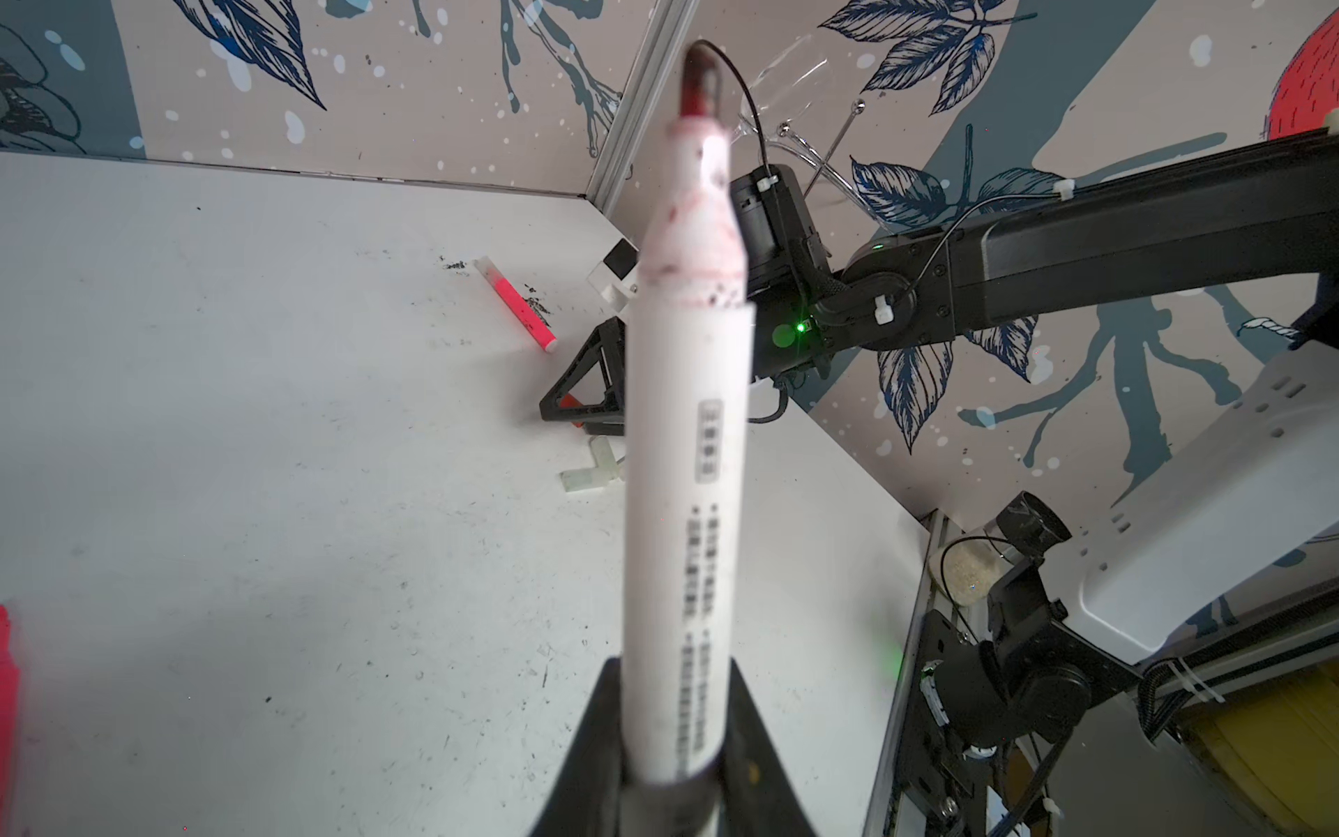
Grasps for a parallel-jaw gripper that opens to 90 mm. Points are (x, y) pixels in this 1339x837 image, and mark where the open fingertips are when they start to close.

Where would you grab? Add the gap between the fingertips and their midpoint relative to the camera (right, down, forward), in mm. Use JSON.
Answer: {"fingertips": [[480, 299], [533, 301]], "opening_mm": 60, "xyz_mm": [-166, -106, 494]}

